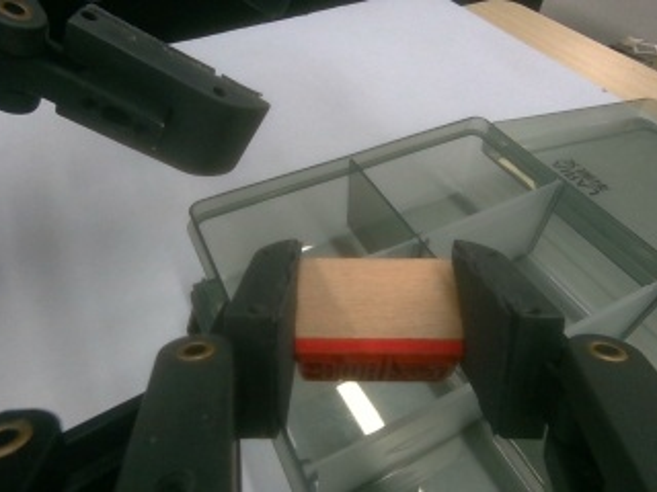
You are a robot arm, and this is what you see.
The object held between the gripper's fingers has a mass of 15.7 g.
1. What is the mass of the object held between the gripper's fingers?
15.7 g
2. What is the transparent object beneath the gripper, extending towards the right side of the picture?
It is a clear plastic box divided into compartments.
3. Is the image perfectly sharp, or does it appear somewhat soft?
The image appears somewhat soft and slightly grainy.
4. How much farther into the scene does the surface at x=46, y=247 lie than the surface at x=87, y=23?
11 centimetres
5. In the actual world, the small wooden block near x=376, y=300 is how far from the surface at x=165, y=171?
19 centimetres
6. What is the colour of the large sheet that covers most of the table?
The sheet is white, with a slightly bluish tint.
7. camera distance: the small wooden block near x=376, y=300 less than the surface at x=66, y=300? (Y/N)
Y
